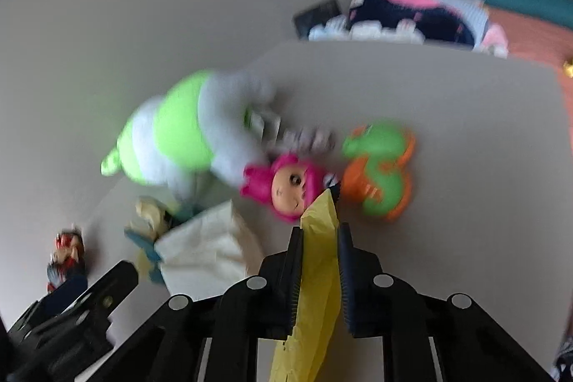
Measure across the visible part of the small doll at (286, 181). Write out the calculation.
Actual span ≈ 3.6 cm
Endpoints: (272, 208), (299, 160)
Span in the image = sqrt((299 - 272)^2 + (208 - 160)^2) = 55 px
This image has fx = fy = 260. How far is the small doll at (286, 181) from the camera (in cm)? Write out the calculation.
Distance from the camera = focal length * actual span / span in the image = 260 * 3.6 / 55 = 17.0 cm
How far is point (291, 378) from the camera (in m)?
0.083
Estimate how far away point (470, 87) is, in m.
0.228
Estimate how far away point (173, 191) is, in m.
0.197
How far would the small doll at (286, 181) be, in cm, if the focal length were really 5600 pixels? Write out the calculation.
Distance from the camera = focal length * actual span / span in the image = 5600 * 3.6 / 55 = 366.5 cm
